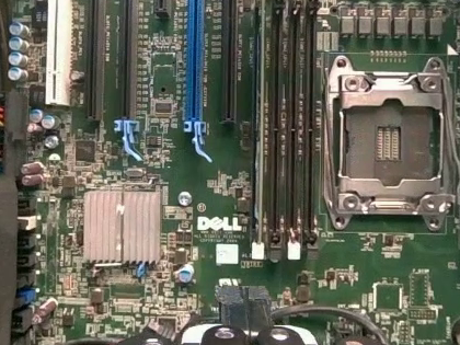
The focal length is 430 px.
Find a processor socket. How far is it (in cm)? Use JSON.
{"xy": [389, 140], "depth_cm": 25.7}
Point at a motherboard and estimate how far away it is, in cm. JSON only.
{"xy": [234, 195], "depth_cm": 26.2}
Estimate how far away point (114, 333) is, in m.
0.263
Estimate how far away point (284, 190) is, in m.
0.257
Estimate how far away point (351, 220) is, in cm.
25.9
